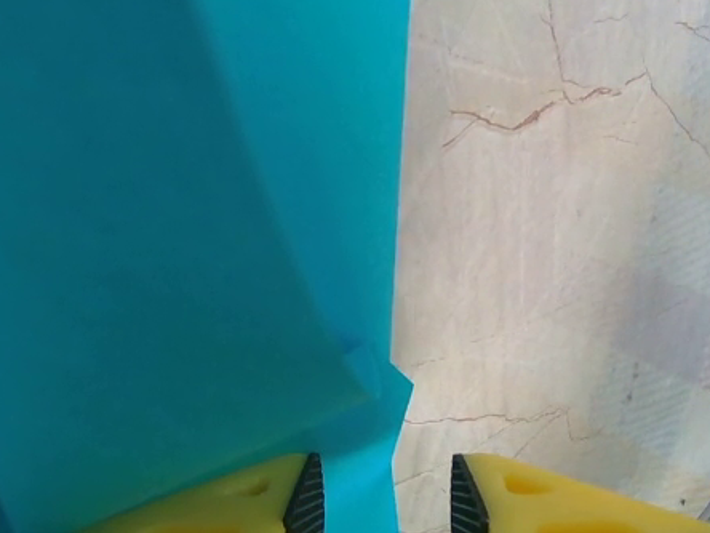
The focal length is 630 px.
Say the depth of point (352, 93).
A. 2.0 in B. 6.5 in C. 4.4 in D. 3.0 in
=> D.
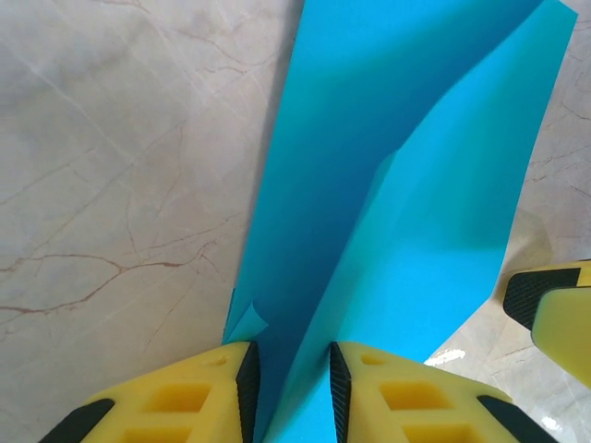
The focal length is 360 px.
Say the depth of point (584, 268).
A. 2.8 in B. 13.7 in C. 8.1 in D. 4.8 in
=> D.
